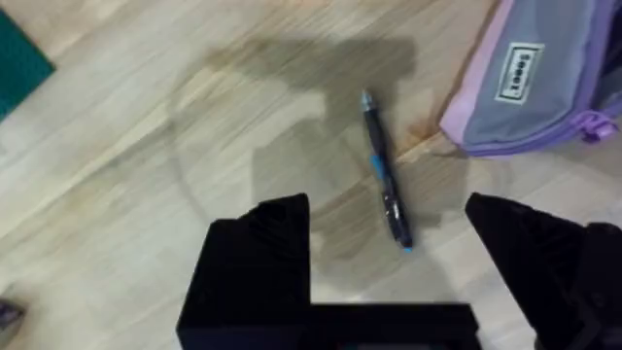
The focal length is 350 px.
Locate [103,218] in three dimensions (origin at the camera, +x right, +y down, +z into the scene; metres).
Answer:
(-0.187, 0.036, 0.324)

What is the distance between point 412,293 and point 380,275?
36 mm

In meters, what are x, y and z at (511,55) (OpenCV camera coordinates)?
(0.139, -0.084, 0.241)

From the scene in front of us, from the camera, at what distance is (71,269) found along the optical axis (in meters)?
0.336

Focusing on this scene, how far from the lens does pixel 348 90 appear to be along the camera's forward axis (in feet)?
0.974

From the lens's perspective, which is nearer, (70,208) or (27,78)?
(27,78)

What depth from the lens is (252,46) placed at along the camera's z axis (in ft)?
0.953

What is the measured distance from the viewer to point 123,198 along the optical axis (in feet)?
1.049

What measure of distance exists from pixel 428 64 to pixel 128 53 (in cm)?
24.8

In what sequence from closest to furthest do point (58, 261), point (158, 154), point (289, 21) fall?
point (289, 21), point (158, 154), point (58, 261)

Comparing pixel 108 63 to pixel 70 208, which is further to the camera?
pixel 70 208

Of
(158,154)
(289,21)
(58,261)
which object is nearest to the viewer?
(289,21)

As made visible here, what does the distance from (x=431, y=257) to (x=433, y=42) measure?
0.617 feet

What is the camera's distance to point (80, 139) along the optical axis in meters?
0.309

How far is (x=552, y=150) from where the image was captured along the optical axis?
0.305m

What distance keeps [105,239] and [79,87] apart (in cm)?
13.7

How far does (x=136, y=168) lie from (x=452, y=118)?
271 mm

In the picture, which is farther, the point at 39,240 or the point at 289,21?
the point at 39,240

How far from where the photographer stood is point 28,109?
30.4cm

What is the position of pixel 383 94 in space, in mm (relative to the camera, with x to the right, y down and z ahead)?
(63, -70, 297)

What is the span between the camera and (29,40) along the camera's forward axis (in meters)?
0.291

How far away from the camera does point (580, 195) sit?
0.313 m

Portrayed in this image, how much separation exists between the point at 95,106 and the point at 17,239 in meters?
0.151
